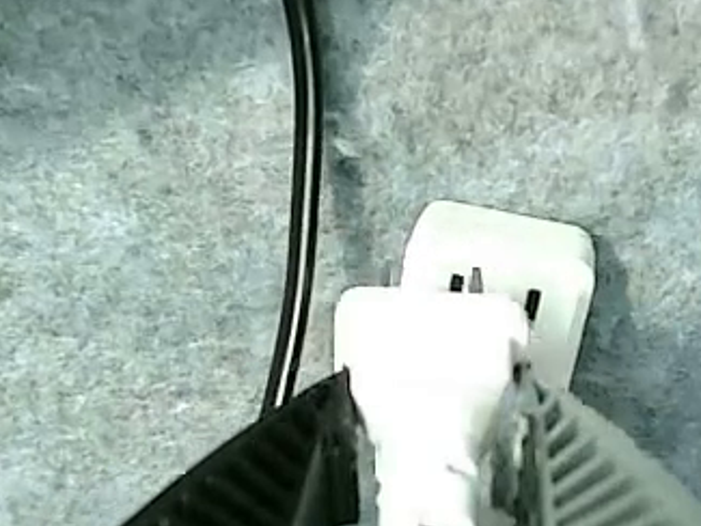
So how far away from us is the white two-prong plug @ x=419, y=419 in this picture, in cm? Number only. 12.5
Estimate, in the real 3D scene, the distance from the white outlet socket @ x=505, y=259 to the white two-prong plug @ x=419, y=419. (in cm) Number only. 4.0
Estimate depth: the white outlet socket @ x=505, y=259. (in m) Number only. 0.155
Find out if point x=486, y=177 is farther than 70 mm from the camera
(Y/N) Y
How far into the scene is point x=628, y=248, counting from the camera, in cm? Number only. 16.5
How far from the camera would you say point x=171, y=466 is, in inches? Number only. 7.4
